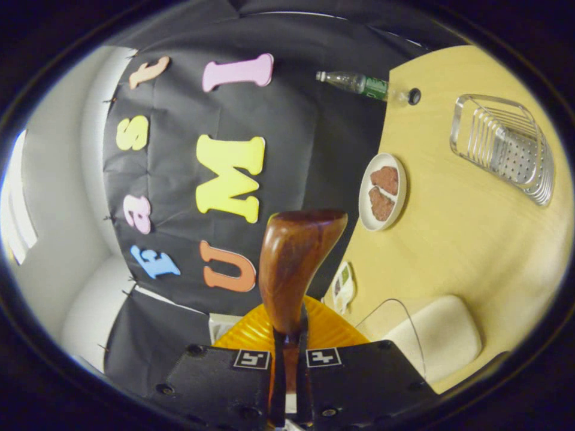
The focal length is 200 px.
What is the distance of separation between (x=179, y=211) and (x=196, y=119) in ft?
1.494

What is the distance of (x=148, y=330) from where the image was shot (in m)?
0.814

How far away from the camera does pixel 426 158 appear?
0.308 m

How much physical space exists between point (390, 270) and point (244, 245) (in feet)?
1.916

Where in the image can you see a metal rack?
(504,146)

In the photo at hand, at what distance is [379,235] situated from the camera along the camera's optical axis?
474 mm

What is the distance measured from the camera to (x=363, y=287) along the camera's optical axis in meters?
0.475

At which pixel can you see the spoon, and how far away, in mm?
(294,257), 76 mm

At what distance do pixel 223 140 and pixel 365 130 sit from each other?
0.516 meters

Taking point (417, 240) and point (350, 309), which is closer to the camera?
point (417, 240)

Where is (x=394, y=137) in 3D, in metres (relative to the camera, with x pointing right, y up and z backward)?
(0.311, 0.260, -0.452)

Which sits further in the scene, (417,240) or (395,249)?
(395,249)

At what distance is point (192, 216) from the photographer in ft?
2.498

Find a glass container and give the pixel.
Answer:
(429, 335)

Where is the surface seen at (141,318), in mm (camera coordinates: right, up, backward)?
(-1072, -846, -880)

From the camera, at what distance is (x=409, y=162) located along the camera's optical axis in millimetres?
376

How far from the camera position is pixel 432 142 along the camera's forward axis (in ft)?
0.934

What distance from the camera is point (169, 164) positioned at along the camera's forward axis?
0.697m

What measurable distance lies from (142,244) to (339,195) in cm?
99.6

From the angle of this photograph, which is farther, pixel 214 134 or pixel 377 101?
pixel 214 134

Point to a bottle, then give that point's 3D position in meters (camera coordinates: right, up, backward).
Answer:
[357, 84], at (0.161, 0.343, -0.317)
